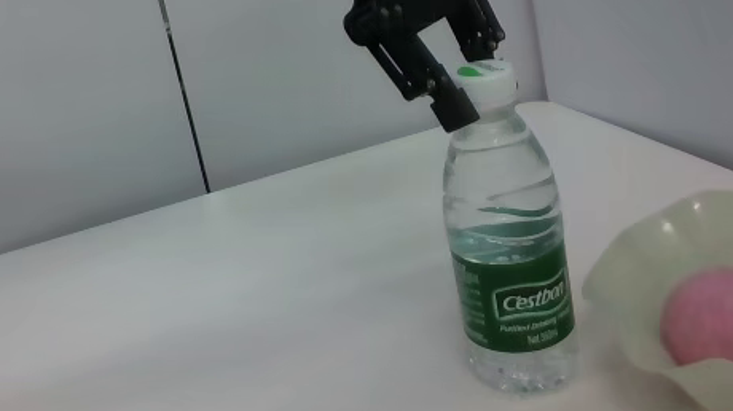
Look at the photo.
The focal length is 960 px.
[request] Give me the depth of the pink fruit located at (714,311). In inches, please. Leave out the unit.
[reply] 18.1
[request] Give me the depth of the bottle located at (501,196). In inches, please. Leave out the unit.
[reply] 19.1
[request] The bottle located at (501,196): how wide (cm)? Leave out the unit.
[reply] 5.7
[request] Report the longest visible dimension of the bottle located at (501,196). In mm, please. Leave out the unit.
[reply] 180
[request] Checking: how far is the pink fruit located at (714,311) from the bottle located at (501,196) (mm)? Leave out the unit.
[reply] 110
